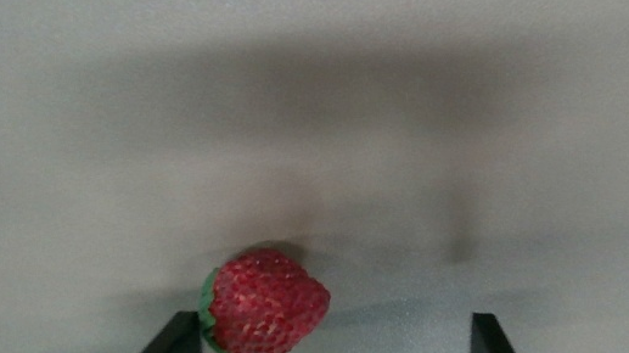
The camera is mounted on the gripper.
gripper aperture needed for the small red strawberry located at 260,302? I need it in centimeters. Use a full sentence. The small red strawberry located at 260,302 has a width of 3.3cm.
